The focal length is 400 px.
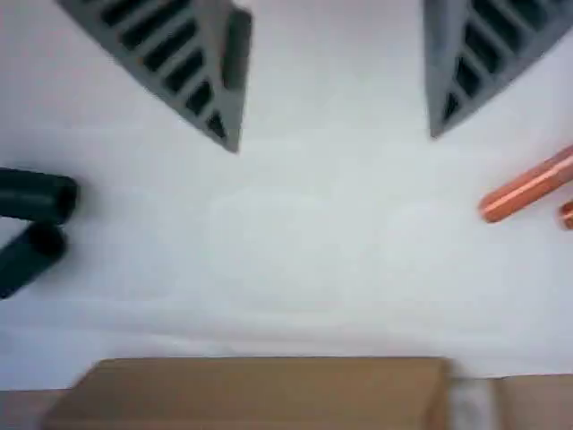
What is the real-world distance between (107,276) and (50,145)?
0.09 m

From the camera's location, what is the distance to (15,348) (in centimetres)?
23.0

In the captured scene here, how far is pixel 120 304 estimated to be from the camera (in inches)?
9.77

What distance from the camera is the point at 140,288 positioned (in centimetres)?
24.9

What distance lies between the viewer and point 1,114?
24.5 cm

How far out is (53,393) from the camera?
22.3cm

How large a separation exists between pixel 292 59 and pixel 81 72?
4.93 inches

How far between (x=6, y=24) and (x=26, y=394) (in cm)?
21.6

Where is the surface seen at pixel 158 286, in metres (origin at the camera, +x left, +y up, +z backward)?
(0.079, -0.044, -0.248)

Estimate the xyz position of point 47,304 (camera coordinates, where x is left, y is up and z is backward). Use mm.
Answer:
(144, -54, -244)

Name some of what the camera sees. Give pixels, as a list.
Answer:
- box wall (260, 394)

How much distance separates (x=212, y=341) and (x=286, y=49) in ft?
0.58

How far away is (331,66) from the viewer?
0.22 m

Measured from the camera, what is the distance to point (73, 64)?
0.24 metres

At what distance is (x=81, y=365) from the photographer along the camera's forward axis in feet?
0.76
